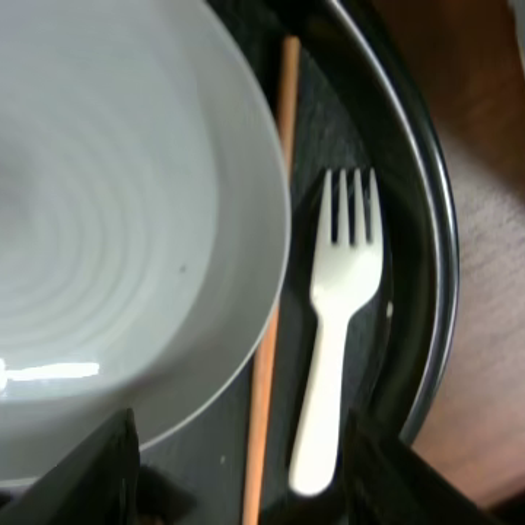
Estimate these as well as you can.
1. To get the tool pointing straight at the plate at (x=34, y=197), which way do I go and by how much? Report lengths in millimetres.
left 64 mm, up 26 mm
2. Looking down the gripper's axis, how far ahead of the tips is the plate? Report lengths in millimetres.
69 mm
